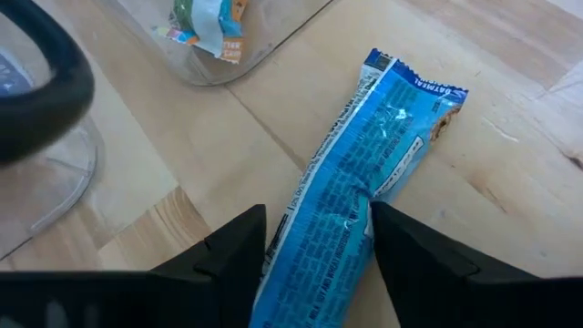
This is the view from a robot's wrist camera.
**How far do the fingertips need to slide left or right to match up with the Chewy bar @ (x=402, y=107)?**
2.6 cm to the right

